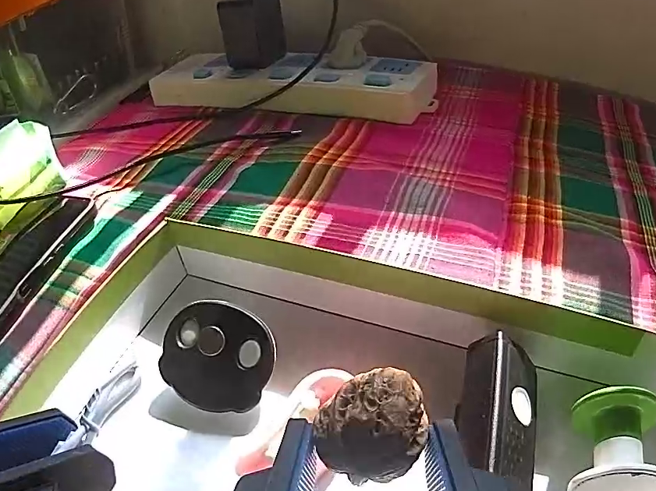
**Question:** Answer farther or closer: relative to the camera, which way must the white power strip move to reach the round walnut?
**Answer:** Closer

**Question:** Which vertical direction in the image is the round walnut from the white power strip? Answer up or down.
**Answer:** Down

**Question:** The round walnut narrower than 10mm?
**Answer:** No

